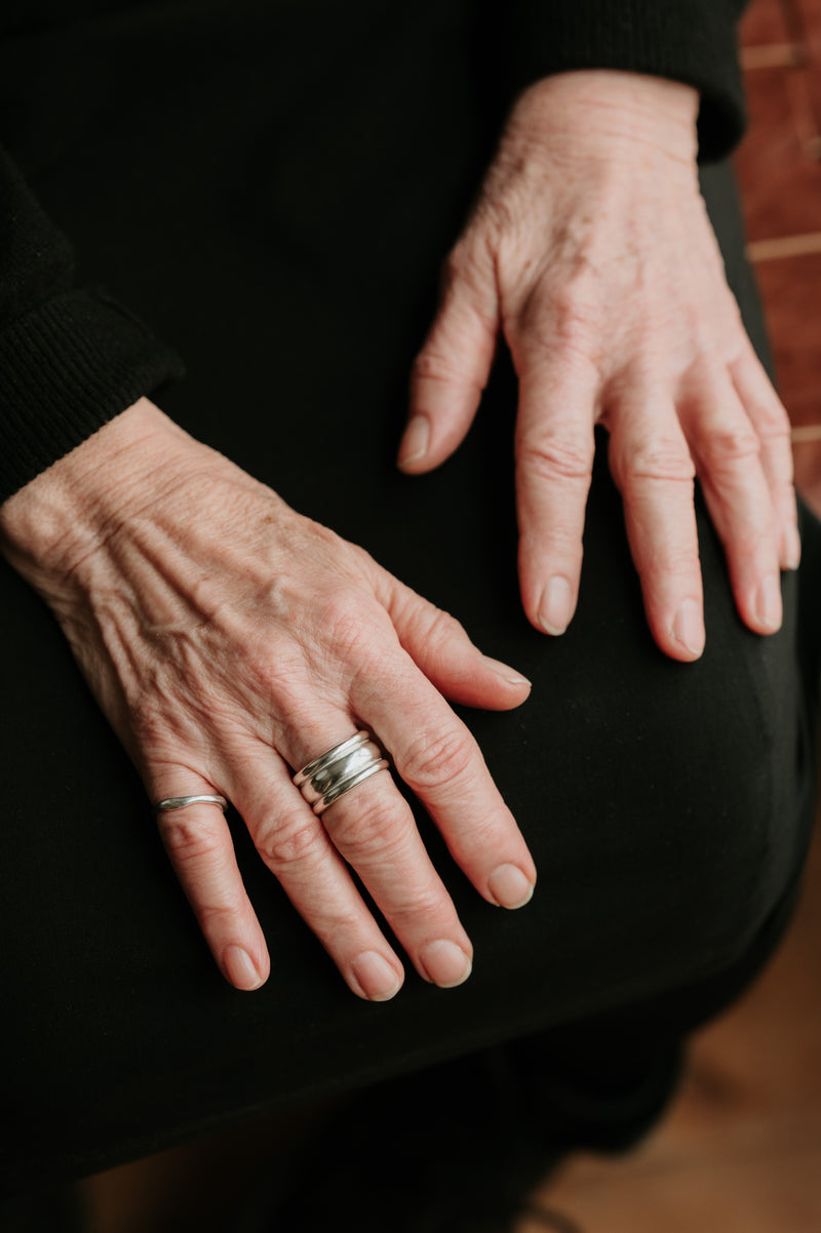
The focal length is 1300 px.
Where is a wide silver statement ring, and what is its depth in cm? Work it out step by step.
Pixel: (339, 770)
Opposite edges: (304, 795), (378, 745)
Apparent span = sqrt((378 - 304)**2 + (795 - 745)**2) = 89 px
Actual span ~ 2.3 cm
Distance = focal length * actual span / apparent span = 1300 * 2.3 / 89 = 33.6 cm
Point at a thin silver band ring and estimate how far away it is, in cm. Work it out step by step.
Pixel: (189, 801)
Opposite edges: (153, 806), (226, 800)
Apparent span = sqrt((226 - 153)**2 + (806 - 800)**2) = 73 px
Actual span ~ 1.8 cm
Distance = focal length * actual span / apparent span = 1300 * 1.8 / 73 = 32.1 cm
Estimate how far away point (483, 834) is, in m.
0.326
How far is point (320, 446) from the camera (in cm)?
36.8
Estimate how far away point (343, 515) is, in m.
0.360
